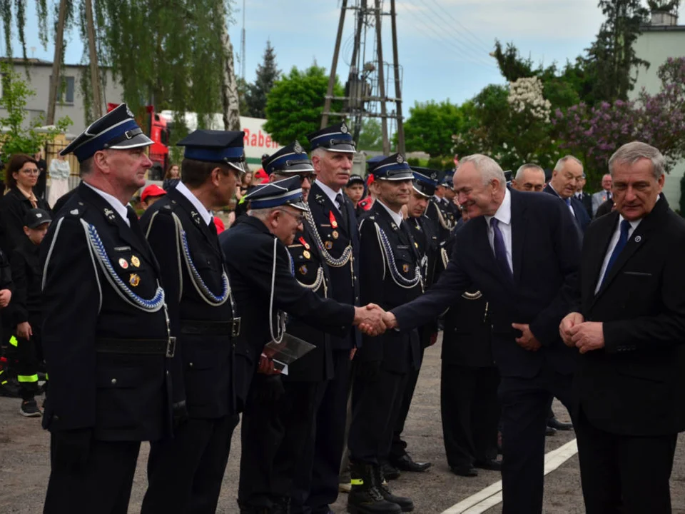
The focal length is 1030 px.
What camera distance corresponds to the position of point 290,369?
630cm

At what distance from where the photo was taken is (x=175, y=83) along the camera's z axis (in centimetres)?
3092

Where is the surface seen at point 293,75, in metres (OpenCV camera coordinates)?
(-3.32, -12.32, 69.89)

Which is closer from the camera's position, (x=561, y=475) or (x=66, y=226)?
(x=66, y=226)

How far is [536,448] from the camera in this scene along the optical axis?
19.2 feet

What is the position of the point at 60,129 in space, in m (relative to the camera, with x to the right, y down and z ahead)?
(-6.16, -2.78, 22.38)

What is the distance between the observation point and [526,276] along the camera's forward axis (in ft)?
19.7

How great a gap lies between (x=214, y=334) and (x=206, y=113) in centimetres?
2688

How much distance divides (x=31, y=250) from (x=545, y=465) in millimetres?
5219

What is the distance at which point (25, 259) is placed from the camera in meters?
9.83

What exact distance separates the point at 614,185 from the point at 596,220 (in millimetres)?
335

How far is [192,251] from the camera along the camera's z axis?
16.5ft

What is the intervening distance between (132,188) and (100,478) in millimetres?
1275

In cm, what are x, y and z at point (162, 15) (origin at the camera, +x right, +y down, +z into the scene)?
(-530, -710, 3023)

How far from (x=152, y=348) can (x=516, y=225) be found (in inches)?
98.5

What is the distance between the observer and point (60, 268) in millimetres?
4297

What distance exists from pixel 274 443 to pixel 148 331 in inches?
78.2

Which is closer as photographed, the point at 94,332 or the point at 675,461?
the point at 94,332

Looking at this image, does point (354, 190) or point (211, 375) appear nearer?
point (211, 375)

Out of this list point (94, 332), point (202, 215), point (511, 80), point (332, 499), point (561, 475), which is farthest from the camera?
point (511, 80)

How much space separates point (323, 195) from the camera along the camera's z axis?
23.5ft

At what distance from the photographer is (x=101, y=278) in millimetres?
4374

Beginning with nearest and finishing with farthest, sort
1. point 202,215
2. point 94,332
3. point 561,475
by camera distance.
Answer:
point 94,332, point 202,215, point 561,475
